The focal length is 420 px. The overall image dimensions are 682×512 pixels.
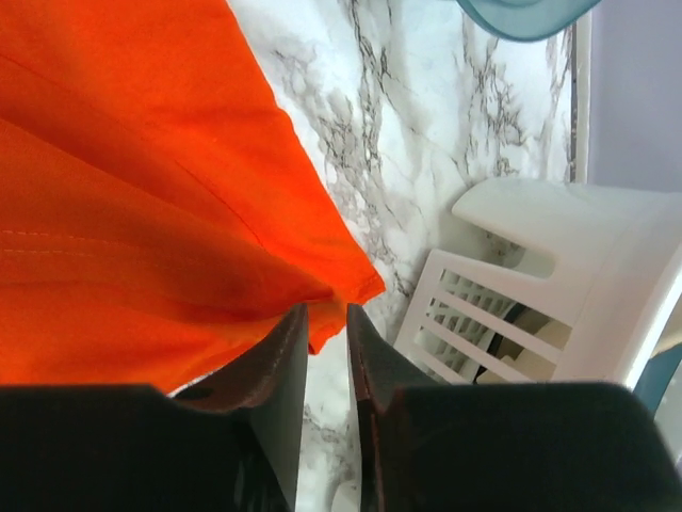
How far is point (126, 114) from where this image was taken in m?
0.168

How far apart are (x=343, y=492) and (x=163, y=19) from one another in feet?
1.144

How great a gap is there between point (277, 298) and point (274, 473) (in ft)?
0.491

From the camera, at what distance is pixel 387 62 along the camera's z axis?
0.809 ft

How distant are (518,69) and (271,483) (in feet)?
1.121

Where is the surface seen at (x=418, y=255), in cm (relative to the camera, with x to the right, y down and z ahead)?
(5.7, -0.2, 32.1)

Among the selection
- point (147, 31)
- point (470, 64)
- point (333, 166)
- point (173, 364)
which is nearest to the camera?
point (147, 31)

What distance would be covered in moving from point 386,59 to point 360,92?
2.6cm

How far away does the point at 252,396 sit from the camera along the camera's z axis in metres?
0.072

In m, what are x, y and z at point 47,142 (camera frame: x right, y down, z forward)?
(-0.110, -0.043, 0.153)

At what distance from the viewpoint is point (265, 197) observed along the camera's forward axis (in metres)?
0.218

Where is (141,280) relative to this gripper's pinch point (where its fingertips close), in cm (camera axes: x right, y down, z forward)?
(-8.2, -1.0, 3.3)

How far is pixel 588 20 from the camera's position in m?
0.356

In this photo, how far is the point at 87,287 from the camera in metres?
0.170

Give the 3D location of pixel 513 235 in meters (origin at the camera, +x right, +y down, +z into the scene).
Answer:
(0.106, -0.014, 0.261)

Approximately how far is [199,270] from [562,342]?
189 millimetres

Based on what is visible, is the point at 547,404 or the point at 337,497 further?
the point at 337,497

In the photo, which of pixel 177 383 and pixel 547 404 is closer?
pixel 547 404

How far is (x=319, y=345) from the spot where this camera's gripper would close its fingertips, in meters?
0.119

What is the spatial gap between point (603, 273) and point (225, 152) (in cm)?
19.7

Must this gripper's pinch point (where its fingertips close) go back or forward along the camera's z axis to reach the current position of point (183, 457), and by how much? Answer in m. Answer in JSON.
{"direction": "back", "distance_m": 0.107}

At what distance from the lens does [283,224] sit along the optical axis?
0.226 m

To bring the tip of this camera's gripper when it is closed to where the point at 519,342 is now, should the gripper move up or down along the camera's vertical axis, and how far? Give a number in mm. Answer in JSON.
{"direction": "down", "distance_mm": 29}

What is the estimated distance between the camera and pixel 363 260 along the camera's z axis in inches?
10.58

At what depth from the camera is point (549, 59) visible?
1.107ft

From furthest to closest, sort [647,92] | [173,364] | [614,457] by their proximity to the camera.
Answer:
[647,92] → [173,364] → [614,457]

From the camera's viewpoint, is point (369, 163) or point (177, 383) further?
point (369, 163)
